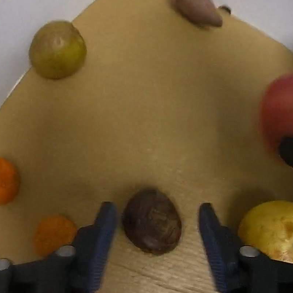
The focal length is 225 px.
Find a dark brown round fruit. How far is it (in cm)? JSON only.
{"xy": [152, 225], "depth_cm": 12.0}
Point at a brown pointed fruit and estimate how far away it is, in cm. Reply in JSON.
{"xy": [195, 3], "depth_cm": 20.7}
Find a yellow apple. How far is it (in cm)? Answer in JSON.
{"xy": [280, 232], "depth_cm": 12.1}
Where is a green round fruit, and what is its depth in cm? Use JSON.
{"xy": [57, 50], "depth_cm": 14.5}
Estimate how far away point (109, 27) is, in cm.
20.3
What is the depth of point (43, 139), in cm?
15.8
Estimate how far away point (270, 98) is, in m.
0.119
